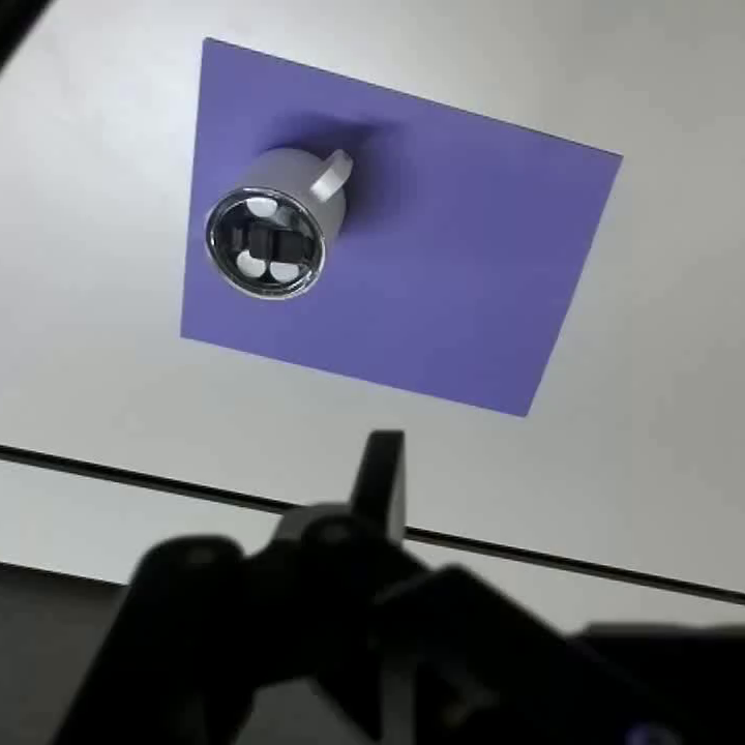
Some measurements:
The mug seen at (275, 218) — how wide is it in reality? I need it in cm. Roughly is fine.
8
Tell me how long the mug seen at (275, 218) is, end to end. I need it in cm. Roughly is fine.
12
